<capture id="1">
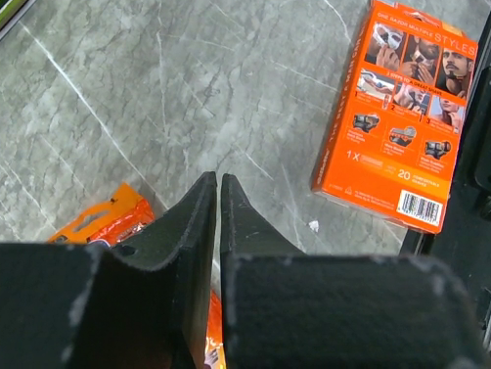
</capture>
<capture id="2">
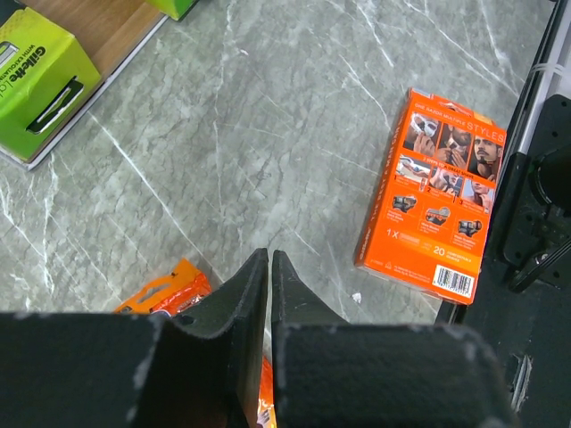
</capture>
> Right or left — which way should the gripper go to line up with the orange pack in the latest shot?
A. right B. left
A.
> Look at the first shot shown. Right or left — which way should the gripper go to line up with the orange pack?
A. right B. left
A.
